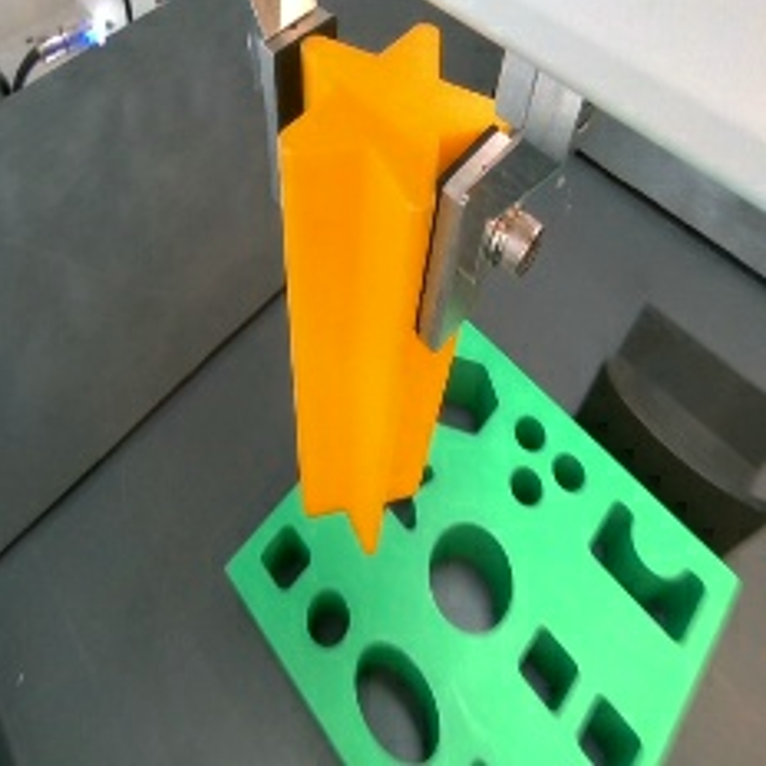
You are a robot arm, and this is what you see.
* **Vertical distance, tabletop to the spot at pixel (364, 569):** 4.9 cm
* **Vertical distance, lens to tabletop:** 38.5 cm
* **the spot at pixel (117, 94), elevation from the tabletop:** 14.3 cm
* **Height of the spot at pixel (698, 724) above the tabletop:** 0.0 cm
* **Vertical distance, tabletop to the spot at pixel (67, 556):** 0.0 cm
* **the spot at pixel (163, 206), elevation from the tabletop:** 8.5 cm
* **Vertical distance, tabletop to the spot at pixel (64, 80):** 16.1 cm
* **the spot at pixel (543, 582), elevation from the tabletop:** 5.0 cm
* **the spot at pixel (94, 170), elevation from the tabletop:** 12.0 cm
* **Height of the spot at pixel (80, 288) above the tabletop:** 7.9 cm
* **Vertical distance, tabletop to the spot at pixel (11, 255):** 11.3 cm
